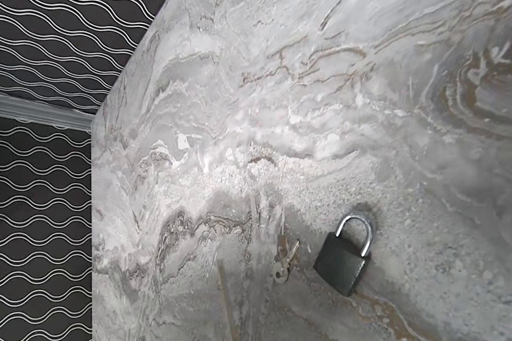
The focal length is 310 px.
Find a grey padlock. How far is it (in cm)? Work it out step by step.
Location: (341, 260)
Opposite edges: (329, 285), (363, 216)
Size in pixels = √((363 - 329)² + (285 - 216)²) = 77 px
Real size ≈ 4.9 cm
Depth = focal length · real size / size in pixels = 310 · 4.9 / 77 = 19.7 cm
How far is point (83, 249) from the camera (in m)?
0.795
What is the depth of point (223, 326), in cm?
32.6
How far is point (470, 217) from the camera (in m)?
0.162
